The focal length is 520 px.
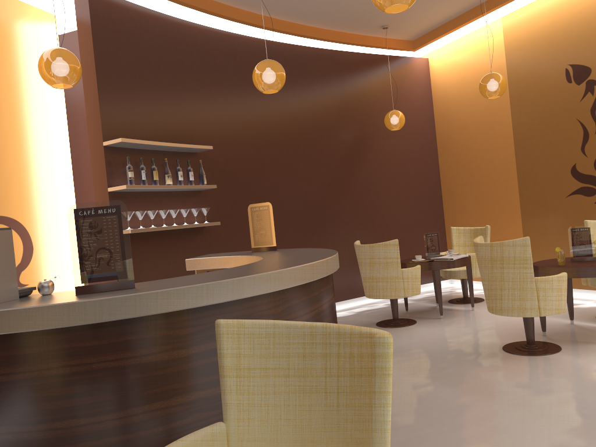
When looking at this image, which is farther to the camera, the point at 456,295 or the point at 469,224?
the point at 469,224

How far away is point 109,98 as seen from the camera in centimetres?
510

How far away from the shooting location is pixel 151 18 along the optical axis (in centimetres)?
565

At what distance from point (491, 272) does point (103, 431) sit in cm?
337

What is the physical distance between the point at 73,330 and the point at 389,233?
20.8 ft

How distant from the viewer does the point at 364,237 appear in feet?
25.6

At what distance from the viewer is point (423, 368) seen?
170 inches

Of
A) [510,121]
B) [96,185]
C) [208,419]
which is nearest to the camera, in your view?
[208,419]

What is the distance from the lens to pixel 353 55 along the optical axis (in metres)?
7.85

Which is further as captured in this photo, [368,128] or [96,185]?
[368,128]

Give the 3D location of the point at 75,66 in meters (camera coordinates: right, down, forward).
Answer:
(-1.62, -1.15, 3.77)

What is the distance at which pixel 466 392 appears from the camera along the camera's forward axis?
366cm

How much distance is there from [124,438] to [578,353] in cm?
372

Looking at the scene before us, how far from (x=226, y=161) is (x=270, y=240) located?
229 centimetres

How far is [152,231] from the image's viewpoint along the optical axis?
5.43 m

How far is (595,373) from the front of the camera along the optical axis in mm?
3771

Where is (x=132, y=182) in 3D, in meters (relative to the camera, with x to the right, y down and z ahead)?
(-1.62, -0.40, 5.04)

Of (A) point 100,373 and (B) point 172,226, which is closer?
(A) point 100,373

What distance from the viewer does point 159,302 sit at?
2.20 metres

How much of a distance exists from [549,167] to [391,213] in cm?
232

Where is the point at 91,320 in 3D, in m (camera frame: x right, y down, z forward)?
(-0.85, 0.40, 2.11)

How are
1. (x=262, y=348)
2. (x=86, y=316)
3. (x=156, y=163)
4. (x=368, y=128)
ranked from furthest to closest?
(x=368, y=128) → (x=156, y=163) → (x=86, y=316) → (x=262, y=348)

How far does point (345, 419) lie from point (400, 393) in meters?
2.32
